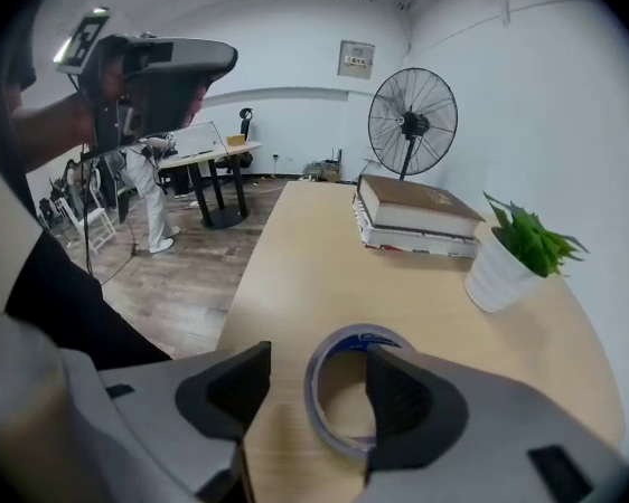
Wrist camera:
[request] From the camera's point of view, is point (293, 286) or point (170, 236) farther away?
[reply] point (170, 236)
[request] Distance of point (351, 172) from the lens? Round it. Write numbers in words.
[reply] two hundred fifty-nine centimetres
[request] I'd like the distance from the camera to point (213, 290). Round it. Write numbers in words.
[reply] one hundred two centimetres
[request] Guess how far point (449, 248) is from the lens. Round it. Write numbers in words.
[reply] twenty-six centimetres
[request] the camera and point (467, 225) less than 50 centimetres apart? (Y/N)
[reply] Y
